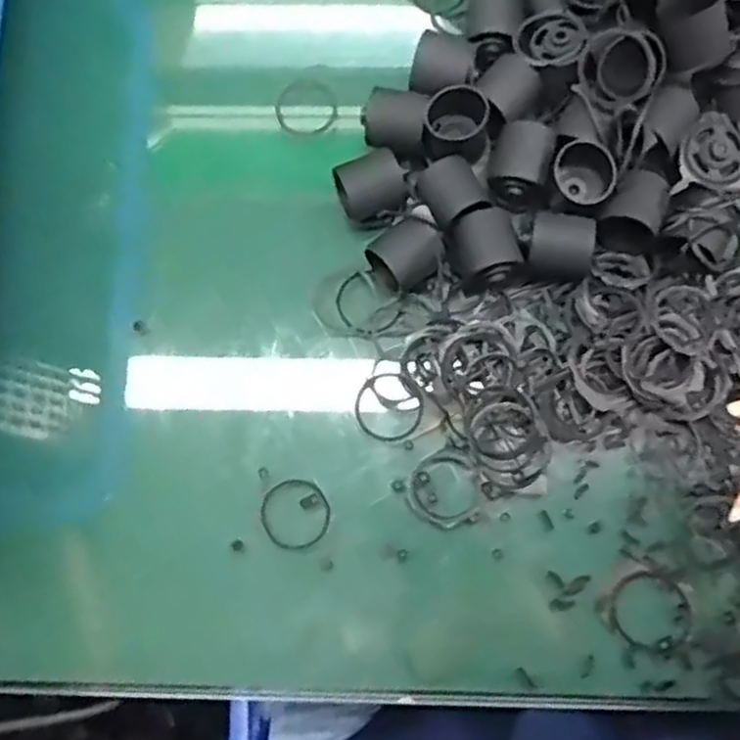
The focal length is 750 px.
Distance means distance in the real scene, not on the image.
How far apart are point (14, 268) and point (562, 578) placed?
0.339 m

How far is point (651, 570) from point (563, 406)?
0.287 feet

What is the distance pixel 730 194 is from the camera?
362 mm

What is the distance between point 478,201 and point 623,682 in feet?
0.779

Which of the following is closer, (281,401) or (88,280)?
(88,280)

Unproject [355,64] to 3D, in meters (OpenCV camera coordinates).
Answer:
(-0.014, -0.296, 0.731)

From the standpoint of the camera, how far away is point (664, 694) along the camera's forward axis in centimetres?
35.1

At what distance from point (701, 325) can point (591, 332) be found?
0.054 meters

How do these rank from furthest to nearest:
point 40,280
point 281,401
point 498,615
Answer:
1. point 281,401
2. point 40,280
3. point 498,615

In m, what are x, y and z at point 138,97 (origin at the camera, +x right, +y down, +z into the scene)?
(-0.175, -0.206, 0.571)

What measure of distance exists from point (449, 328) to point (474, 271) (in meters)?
0.031

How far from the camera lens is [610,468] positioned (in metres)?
0.372

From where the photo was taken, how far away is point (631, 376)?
0.367m

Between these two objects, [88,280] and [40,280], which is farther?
[88,280]

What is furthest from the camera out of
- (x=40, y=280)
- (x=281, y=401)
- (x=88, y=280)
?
(x=281, y=401)

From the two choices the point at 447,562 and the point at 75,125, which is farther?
the point at 75,125

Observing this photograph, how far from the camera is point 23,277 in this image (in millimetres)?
434

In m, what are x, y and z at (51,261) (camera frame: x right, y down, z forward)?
(-0.193, -0.066, 0.458)

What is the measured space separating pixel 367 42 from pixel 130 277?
36.4 centimetres

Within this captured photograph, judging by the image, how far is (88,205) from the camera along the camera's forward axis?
0.501 m

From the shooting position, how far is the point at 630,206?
14.31 inches

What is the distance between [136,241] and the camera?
553 mm

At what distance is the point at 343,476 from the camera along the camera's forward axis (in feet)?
1.228
